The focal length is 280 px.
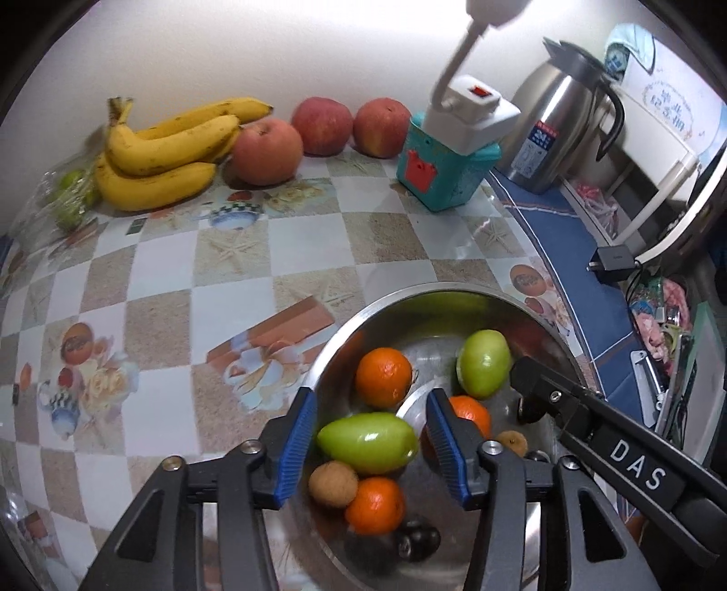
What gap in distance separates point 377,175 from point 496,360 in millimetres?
236

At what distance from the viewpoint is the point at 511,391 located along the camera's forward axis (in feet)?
0.667

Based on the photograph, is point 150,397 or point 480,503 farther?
point 150,397

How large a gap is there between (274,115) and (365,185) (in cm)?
17.2

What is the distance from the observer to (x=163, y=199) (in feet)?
0.675

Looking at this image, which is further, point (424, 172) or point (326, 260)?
point (424, 172)

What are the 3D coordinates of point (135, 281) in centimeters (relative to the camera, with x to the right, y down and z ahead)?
(-20.1, -3.4, 17.8)

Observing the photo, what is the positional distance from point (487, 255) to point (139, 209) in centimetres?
37.4

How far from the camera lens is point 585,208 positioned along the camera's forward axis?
15.78 inches

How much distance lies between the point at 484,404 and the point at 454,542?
108 millimetres

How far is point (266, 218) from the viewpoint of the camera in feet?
0.753

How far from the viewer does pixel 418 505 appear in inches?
6.08

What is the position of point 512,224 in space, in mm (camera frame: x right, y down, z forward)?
(178, -118, 299)

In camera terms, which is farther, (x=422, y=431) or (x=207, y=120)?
(x=207, y=120)

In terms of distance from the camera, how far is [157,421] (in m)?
0.143

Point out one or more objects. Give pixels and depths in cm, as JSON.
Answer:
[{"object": "steel bowl", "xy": [433, 320], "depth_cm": 20.1}, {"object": "long green fruit", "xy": [368, 442], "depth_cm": 13.8}, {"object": "checked desk", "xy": [159, 282], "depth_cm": 18.3}, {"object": "orange", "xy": [384, 377], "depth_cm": 15.7}, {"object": "small brown fruit", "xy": [332, 483], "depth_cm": 12.0}]

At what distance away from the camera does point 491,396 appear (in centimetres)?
18.1

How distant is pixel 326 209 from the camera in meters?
0.246
